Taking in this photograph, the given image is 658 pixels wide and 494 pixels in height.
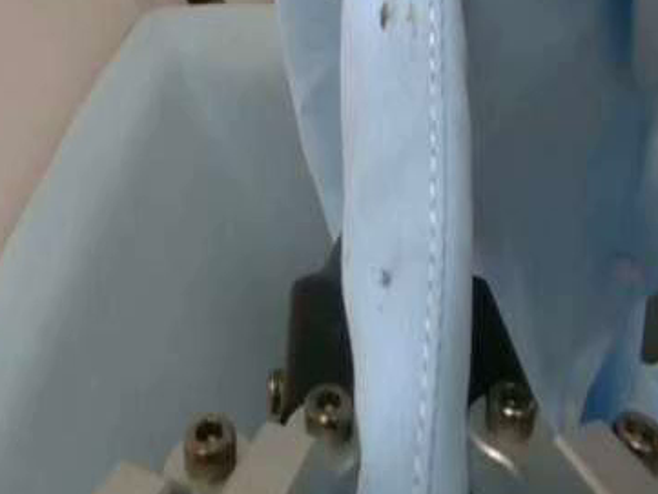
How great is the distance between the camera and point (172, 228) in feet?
2.31

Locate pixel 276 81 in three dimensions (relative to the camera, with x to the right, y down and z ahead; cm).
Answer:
(-6.4, -15.1, 72.6)

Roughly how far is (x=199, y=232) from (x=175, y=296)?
0.255 feet

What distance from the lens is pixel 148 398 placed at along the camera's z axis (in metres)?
0.64

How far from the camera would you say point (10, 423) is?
20.58 inches

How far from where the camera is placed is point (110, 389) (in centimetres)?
60.0

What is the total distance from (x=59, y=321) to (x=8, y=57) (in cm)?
25.2

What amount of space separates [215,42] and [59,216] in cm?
25.3

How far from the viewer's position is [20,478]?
0.51 m

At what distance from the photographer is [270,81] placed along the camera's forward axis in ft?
2.40

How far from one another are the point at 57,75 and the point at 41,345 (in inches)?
11.18

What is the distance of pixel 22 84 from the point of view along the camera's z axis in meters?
0.68

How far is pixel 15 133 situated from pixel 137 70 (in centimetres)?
15.1

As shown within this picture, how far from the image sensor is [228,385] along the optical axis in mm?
750

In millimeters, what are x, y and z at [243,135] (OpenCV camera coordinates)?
(-112, -109, 779)

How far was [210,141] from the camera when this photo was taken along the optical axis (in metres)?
0.78

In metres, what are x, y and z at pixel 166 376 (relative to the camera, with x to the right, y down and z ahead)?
(-0.184, 0.111, 0.665)

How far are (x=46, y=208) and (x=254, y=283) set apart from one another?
0.28 metres
